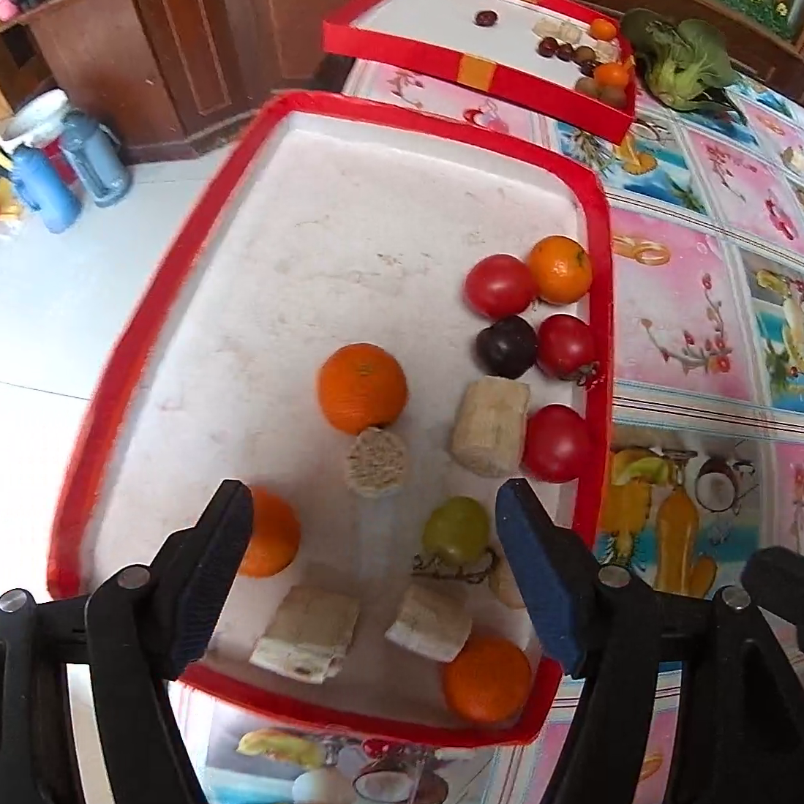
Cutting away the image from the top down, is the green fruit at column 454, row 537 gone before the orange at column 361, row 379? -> no
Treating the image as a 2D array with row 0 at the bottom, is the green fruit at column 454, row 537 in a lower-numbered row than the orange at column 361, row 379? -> yes
